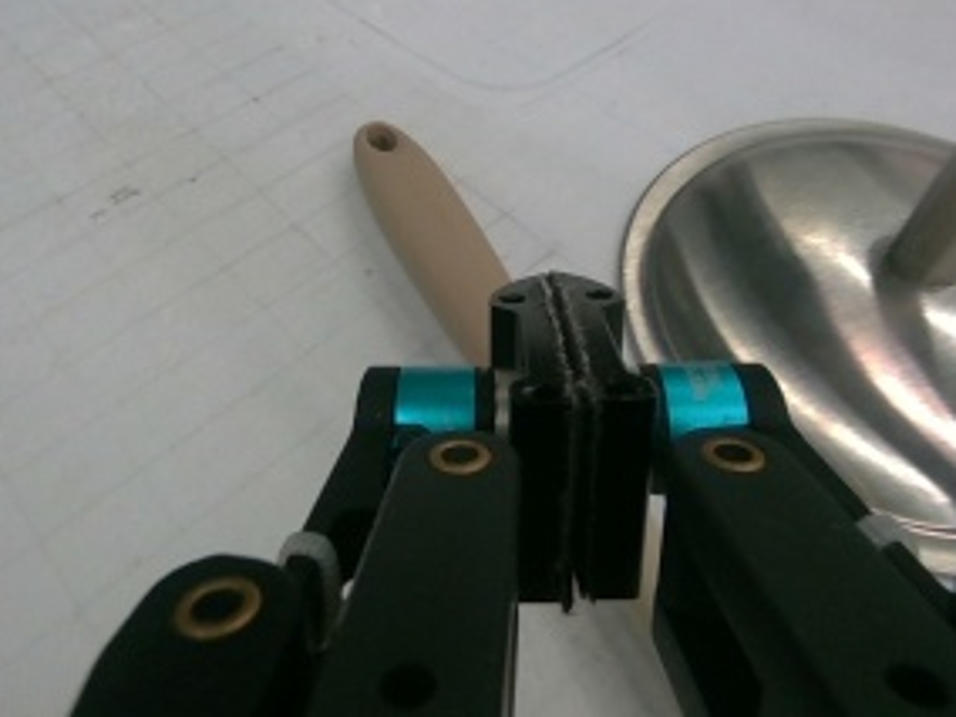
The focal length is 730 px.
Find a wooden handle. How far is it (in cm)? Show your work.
Position in the image: (429, 220)
Opposite edges: (400, 261), (468, 217)
Apparent size = sqrt((468 - 400)^2 + (261 - 217)^2) = 81 px
Physical size: about 2.2 cm
Depth = focal length * physical size / apparent size = 730 * 2.2 / 81 = 19.8 cm
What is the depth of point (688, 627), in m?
0.07
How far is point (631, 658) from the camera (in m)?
0.14
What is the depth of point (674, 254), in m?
0.20
